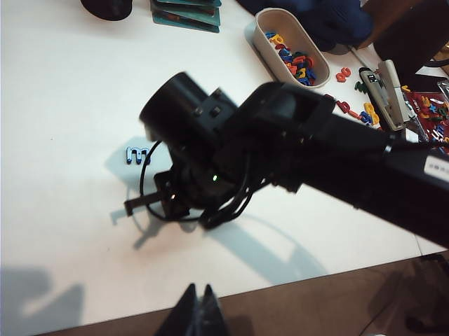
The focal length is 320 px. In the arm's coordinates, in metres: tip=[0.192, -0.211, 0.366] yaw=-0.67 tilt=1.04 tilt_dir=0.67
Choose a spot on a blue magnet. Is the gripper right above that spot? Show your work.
Blue magnet: pixel (137, 155)
Spot straight below the gripper: (109, 325)
Offset right in the picture ≈ -0.006 m, after correcting for the viewing angle (in raw pixels, the point is right of the landing spot)
Offset up in the picture ≈ 0.224 m
Picture right, in the arm's axes = (cos(yaw), sin(yaw)) = (cos(-0.67), sin(-0.67)) = (0.784, -0.621)
Picture up, in the arm's axes = (-sin(yaw), cos(yaw)) = (0.621, 0.784)
Move = offset right · picture right + offset up · picture up = -0.006 · (0.784, -0.621) + 0.224 · (0.621, 0.784) = (0.134, 0.179) m
Goal = tip + move = (0.192, -0.211) + (0.134, 0.179) = (0.326, -0.032) m
Distance to move = √(0.134² + 0.179²) = 0.224 m
Lined up (within 0.02 m)? 0.224 ≥ 0.02, so no
